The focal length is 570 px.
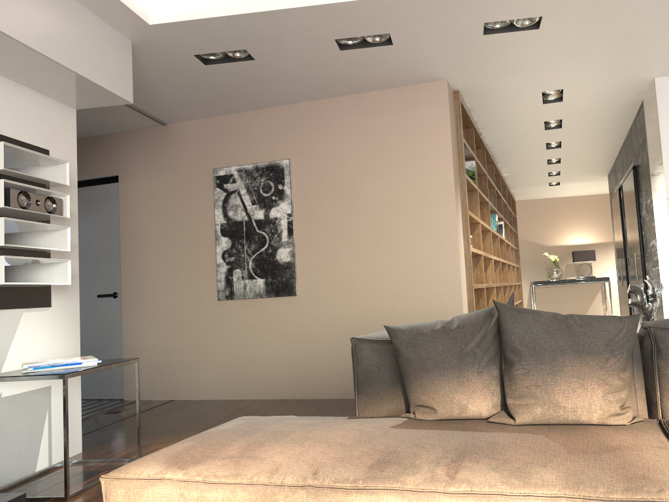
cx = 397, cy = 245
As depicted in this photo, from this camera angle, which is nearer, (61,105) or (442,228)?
(61,105)

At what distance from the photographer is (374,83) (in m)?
4.59

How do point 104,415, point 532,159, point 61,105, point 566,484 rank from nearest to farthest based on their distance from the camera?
point 566,484
point 61,105
point 104,415
point 532,159

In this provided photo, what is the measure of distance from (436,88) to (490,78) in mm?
438

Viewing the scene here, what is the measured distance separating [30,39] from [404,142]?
2643mm

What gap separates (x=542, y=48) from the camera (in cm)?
408

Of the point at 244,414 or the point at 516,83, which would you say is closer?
the point at 244,414

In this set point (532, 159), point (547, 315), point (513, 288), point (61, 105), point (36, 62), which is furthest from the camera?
point (513, 288)

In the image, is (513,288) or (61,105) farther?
(513,288)

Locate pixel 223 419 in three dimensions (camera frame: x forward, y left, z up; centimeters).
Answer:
(412, 125, -125)

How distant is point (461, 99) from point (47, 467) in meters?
3.93

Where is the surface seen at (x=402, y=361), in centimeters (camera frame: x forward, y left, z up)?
(197, -2, -40)

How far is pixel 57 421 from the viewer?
128 inches

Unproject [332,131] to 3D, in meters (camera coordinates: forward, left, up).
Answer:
(4.84, 0.55, 0.96)

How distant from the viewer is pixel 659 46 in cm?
417

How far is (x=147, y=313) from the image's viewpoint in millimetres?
5235

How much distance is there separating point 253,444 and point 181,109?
3.91 metres

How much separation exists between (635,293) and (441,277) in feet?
6.78

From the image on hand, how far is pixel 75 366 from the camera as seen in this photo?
2850 mm

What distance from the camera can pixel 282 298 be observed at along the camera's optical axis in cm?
487

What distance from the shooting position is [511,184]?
9572mm

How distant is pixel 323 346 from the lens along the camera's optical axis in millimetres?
4744

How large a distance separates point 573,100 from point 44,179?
14.1ft
